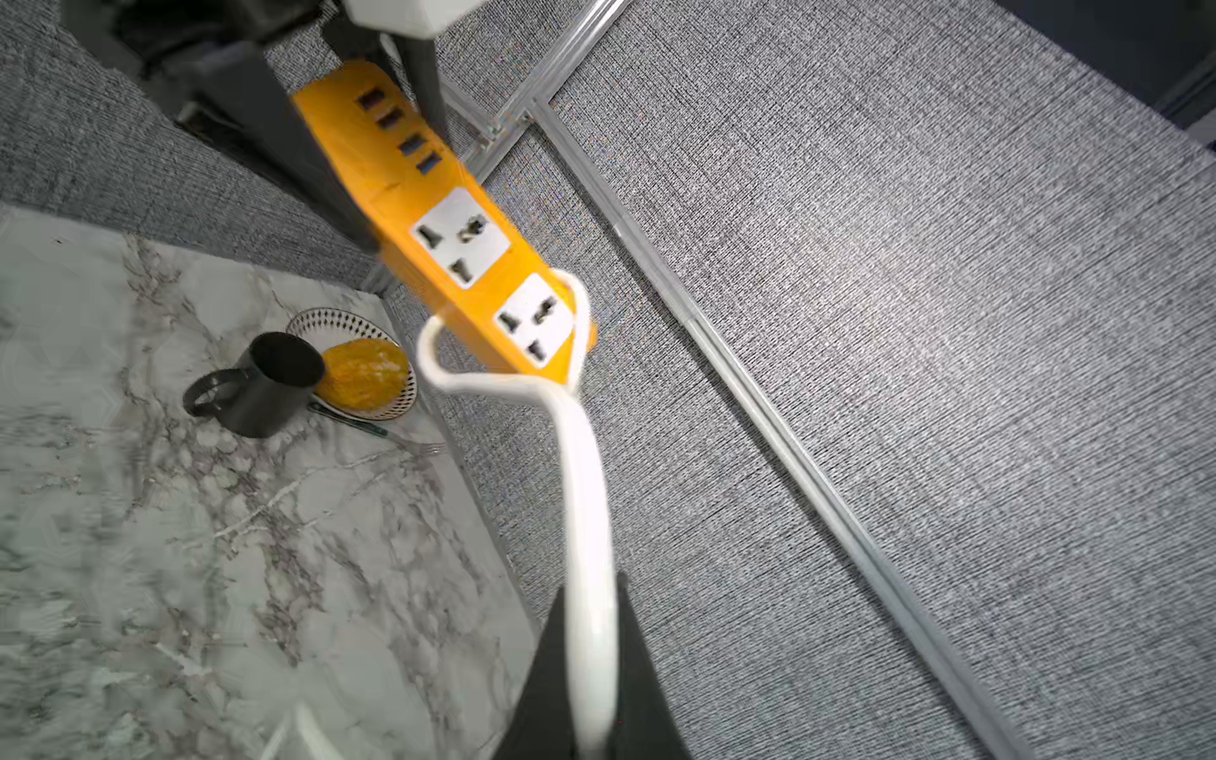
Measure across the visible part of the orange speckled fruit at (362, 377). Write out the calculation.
True span ~ 10.7 cm
Edge pixels: (356, 411), (370, 338)
Apparent span = sqrt((370 - 356)**2 + (411 - 338)**2) = 74 px
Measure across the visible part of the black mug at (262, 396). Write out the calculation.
True span ~ 8.4 cm
Edge pixels: (238, 362), (283, 424)
Apparent span = sqrt((283 - 238)**2 + (424 - 362)**2) = 77 px
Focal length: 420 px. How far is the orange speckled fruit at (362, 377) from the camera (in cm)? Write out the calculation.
Depth = focal length * true span / apparent span = 420 * 10.7 / 74 = 60.7 cm
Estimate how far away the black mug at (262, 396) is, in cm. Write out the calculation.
Depth = focal length * true span / apparent span = 420 * 8.4 / 77 = 45.8 cm
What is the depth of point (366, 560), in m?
0.54
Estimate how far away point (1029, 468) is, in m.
0.44
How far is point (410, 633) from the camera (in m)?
0.52
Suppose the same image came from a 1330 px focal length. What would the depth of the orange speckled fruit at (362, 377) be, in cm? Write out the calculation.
Depth = focal length * true span / apparent span = 1330 * 10.7 / 74 = 192.3 cm
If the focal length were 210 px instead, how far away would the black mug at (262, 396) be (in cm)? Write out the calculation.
Depth = focal length * true span / apparent span = 210 * 8.4 / 77 = 22.9 cm
